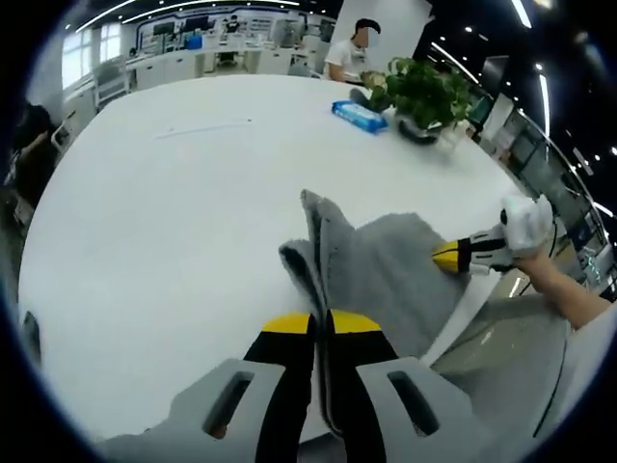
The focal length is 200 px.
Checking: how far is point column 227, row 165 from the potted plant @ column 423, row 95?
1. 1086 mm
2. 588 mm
2
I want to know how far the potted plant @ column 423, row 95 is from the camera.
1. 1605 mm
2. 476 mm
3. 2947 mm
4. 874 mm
2
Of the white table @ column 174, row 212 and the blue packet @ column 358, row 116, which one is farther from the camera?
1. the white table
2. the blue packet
2
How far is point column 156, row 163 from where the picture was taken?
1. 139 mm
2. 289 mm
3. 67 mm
2
